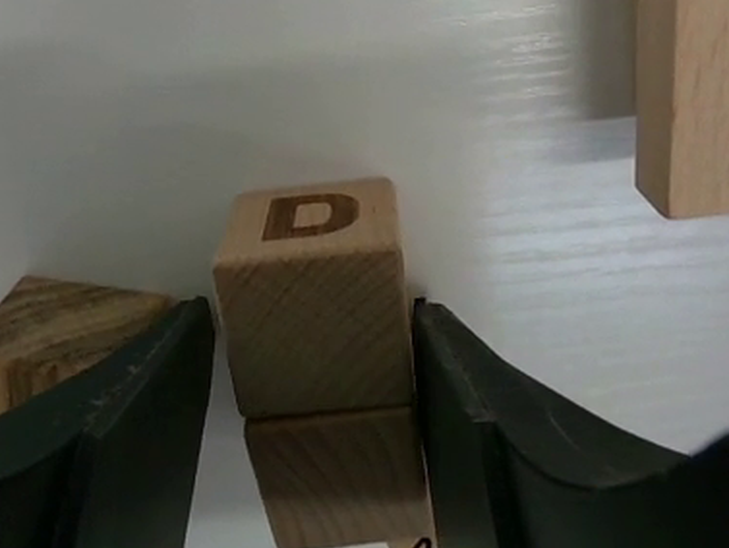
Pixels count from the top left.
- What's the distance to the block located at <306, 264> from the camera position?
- 5 in
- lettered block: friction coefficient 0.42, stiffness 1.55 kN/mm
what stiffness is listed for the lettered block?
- The listed stiffness is 1.55 kN/mm.
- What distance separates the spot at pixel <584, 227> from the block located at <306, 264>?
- 2 in
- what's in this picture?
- A wrist-camera view of black gripper fingers on either side of a wooden block marked with a D, with other wooden pieces nearby on a pale surface.
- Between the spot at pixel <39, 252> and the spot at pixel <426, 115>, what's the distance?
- 3 in
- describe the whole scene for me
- Two black gripper fingers reach in from the bottom of the frame, either side of a wooden block with a dark letter D on top, and another wooden block sits directly below it in view. A darker-grained wooden piece is at the left and a light wooden piece is at the upper right. The surface behind them is pale and slightly shiny, with streaky reflections on the right.
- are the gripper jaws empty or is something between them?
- There is a wooden block between the jaws.
